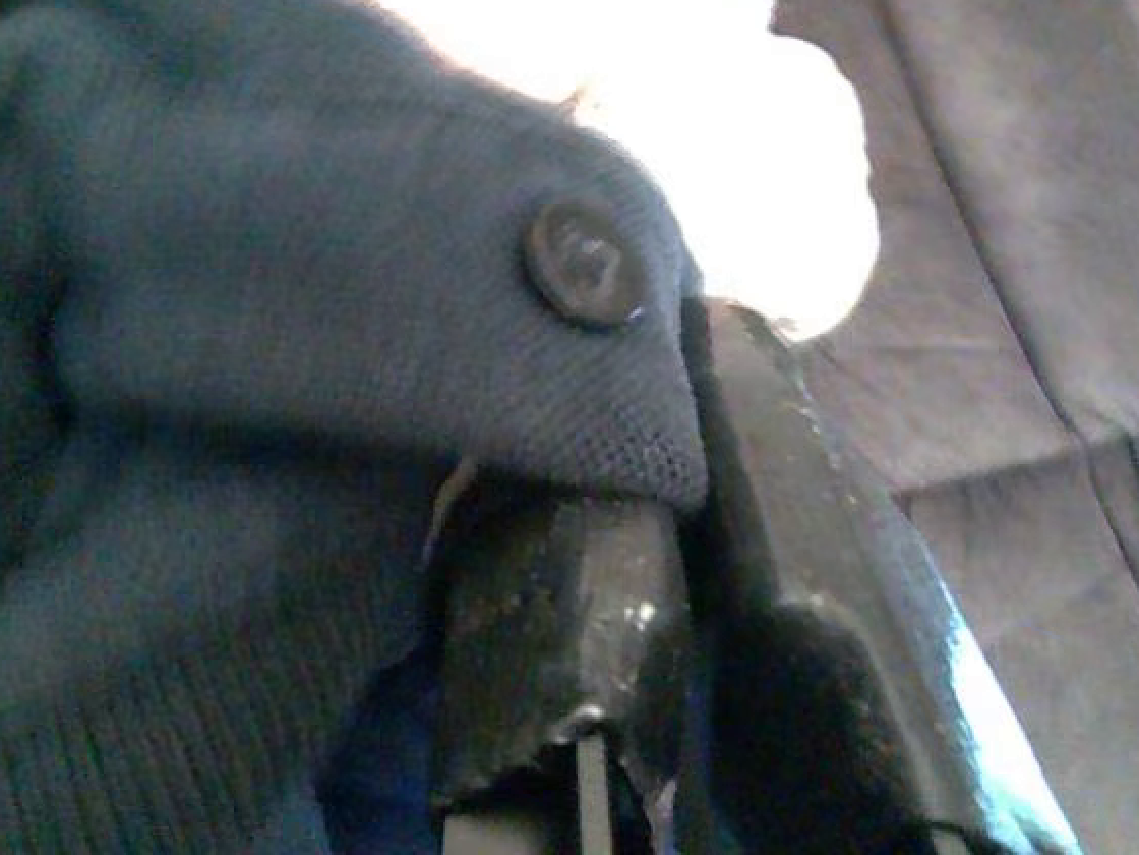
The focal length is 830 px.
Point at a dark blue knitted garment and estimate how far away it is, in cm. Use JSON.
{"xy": [267, 326], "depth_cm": 6.3}
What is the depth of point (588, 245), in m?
0.065
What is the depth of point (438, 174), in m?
0.066
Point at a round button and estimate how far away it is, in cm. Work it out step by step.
Position in the image: (584, 261)
Edge pixels: (541, 208), (626, 322)
Apparent size = sqrt((626 - 541)^2 + (322 - 208)^2) = 142 px
Real size: about 1.1 cm
Depth = focal length * real size / apparent size = 830 * 1.1 / 142 = 6.4 cm
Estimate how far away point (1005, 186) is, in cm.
80.6
